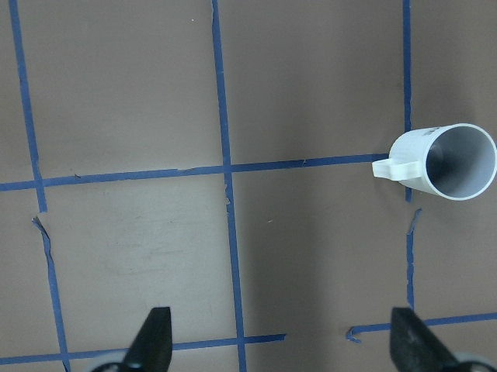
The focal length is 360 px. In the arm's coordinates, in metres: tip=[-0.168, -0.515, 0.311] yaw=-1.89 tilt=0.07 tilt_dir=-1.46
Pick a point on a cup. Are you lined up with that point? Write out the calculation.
Cup: at (447, 162)
Going straight down, the gripper lands at: (246, 211)
Gap right in the picture ≈ 0.262 m
Gap up in the picture ≈ 0.059 m
Picture right, in the arm's axes = (cos(yaw), sin(yaw)) = (cos(-1.89), sin(-1.89)) = (-0.314, -0.949)
Picture up, in the arm's axes = (-sin(yaw), cos(yaw)) = (0.949, -0.314)
Move = gap right × picture right + gap up × picture up = 0.262 × (-0.314, -0.949) + 0.059 × (0.949, -0.314) = (-0.026, -0.267) m
Target = tip + move = (-0.168, -0.515) + (-0.026, -0.267) = (-0.194, -0.782) m
Distance to move = √((-0.026)² + (-0.267)²) = 0.268 m
Lined up (within 0.02 m)? 0.268 ≥ 0.02, so no
